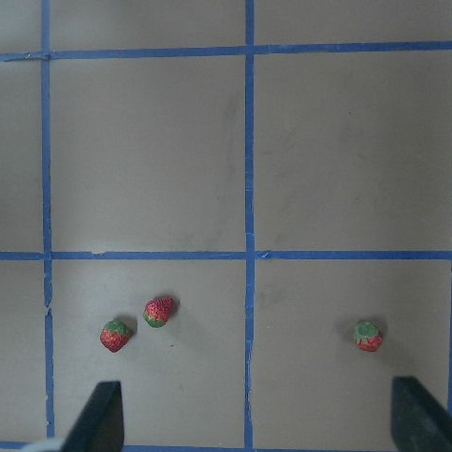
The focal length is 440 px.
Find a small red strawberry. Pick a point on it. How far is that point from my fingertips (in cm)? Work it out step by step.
Where the fingertips would meet: at (254, 389), depth: about 16.0 cm
Small red strawberry: at (116, 333), depth: about 50.7 cm
Forward = object depth - fingertip depth = 50.7 - 16.0 = 34.7 cm
Right of the fingertips: about -13.1 cm
Down from the fingertips: about 6.0 cm
Distance = sqrt(forward^2 + right^2 + down^2) = sqrt(34.7^2 + (-13.1)^2 + 6.0^2) = 37.6 cm
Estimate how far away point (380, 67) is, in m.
0.506
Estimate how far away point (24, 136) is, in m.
0.531
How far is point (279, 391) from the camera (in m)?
0.524
